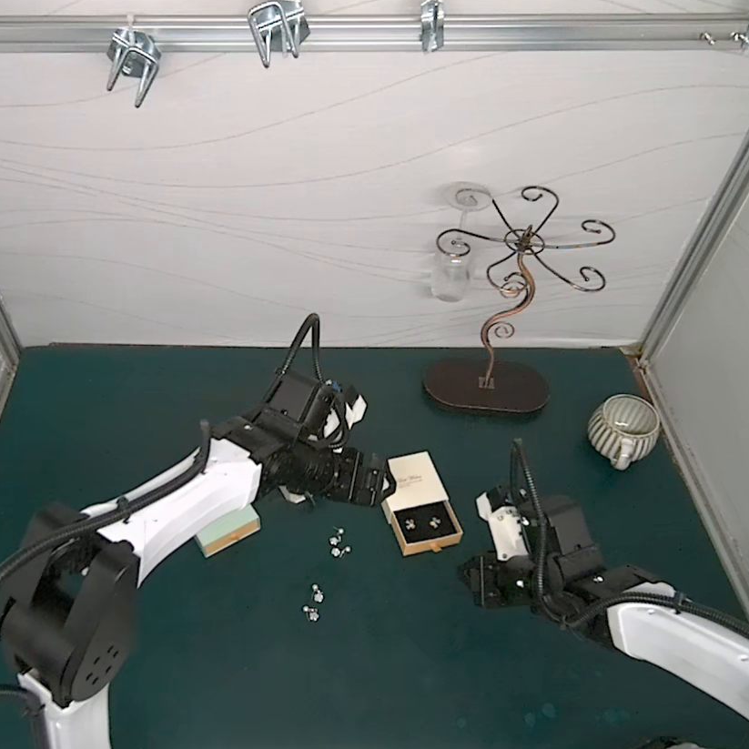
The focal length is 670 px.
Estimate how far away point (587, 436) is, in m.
1.098
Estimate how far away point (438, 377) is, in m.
1.184
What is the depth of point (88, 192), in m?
1.043
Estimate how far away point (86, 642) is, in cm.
48.2
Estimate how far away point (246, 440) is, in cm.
66.6
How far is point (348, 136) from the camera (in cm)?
92.9
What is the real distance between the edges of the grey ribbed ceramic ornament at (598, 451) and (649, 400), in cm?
13.1
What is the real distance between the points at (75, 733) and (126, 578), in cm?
18.8
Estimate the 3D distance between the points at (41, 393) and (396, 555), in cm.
67.6
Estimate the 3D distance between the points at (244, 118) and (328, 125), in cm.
11.7
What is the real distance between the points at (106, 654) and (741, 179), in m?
1.068
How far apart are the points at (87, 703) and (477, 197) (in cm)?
83.5
